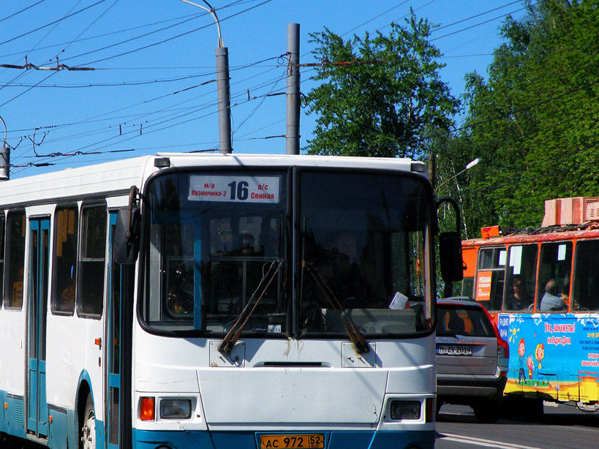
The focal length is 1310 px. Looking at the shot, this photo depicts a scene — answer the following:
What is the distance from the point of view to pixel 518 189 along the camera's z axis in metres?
62.6

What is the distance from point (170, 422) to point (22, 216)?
4.21 m

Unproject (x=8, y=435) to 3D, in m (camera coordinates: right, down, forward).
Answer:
(-2.96, 2.14, 13.18)

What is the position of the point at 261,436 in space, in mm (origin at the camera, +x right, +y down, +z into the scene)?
(-272, 1521, 9345)

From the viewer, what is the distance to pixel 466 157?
2836 inches

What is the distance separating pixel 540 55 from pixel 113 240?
201 ft

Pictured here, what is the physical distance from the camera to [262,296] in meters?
9.42

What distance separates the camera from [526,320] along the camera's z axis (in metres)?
22.3

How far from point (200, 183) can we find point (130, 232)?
25.7 inches

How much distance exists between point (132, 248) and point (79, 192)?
80.3 inches

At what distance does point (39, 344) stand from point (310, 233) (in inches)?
139

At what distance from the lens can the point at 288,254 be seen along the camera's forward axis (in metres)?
9.52

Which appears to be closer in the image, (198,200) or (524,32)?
(198,200)

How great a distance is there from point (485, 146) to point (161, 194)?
6359 centimetres

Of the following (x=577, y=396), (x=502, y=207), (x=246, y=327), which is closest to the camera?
(x=246, y=327)

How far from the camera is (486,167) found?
72013mm

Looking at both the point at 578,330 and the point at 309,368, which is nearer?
the point at 309,368

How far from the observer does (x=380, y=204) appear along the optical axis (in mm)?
9855

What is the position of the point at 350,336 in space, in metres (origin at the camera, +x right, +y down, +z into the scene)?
(0.37, 0.82, 9.52)

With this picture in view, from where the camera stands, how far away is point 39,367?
11.8 meters

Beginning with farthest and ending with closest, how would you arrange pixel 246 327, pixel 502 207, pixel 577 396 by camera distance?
pixel 502 207 → pixel 577 396 → pixel 246 327

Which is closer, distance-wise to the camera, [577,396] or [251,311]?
[251,311]

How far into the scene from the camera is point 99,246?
10.5 metres
